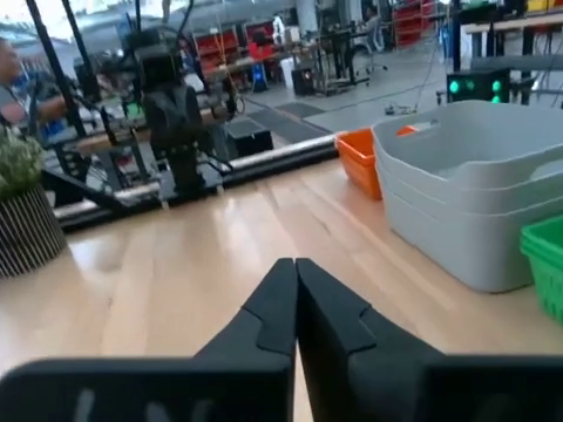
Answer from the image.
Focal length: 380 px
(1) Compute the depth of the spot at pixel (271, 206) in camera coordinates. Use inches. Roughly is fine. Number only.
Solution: 24
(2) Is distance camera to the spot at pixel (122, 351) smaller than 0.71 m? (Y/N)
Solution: Y
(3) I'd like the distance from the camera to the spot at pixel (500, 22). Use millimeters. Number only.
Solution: 3415
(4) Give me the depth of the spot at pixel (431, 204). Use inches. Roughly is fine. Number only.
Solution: 14
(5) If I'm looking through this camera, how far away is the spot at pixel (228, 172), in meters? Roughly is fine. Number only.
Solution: 0.78
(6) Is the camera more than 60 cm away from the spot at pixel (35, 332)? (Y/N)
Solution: N
